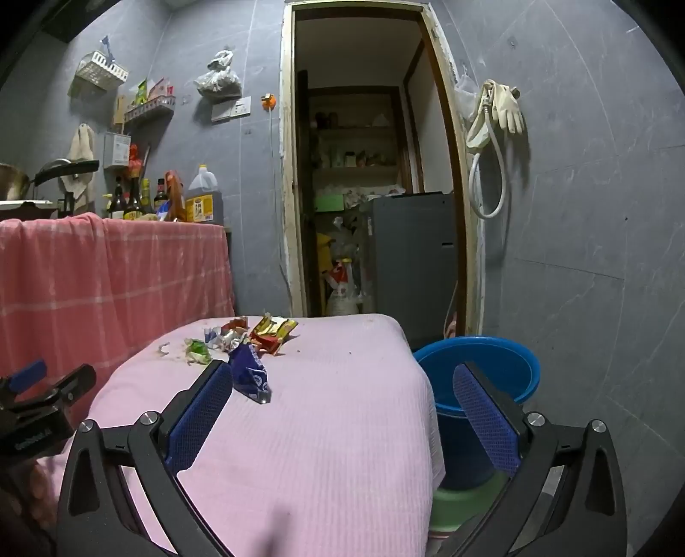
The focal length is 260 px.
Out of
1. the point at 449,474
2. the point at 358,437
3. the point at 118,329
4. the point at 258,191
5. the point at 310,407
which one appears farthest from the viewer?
the point at 258,191

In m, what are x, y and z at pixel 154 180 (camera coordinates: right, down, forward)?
(-0.801, -0.455, 0.860)

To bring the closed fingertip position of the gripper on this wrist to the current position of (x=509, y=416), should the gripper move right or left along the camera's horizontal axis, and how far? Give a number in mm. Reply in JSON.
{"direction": "right", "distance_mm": 53}

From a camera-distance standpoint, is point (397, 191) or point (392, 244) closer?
point (392, 244)

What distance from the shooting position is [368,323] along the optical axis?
1.532 ft

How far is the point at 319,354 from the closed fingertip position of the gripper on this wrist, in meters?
0.227

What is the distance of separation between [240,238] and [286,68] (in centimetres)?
75.1

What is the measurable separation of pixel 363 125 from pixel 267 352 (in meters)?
2.284

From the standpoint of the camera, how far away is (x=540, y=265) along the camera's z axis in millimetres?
689

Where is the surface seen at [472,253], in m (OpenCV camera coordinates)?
(0.534, -0.127, 0.959)

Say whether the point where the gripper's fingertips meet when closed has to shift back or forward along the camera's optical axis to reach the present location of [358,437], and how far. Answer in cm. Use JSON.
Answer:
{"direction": "forward", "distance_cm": 6.9}

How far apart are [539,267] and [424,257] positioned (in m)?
0.667

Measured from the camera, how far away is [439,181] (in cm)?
157.4

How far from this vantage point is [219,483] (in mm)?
137

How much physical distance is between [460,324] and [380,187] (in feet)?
4.840

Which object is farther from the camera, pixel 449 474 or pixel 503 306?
pixel 503 306

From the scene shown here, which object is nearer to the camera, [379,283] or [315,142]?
[379,283]

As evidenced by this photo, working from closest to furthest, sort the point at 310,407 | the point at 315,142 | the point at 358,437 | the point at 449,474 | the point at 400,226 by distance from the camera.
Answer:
the point at 358,437 < the point at 310,407 < the point at 449,474 < the point at 400,226 < the point at 315,142

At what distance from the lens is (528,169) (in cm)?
66.0

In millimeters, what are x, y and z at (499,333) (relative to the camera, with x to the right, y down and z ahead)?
(687, 205, 972)

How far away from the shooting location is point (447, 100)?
0.880 metres

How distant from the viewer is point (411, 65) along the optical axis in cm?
148.0

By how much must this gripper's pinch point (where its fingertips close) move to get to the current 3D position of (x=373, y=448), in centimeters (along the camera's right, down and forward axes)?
(2.7, 10.0, 6.0)

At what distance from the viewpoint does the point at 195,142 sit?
84.1cm

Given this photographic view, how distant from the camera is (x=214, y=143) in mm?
846

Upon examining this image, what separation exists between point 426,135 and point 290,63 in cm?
120.4

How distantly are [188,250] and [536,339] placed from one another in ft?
3.672
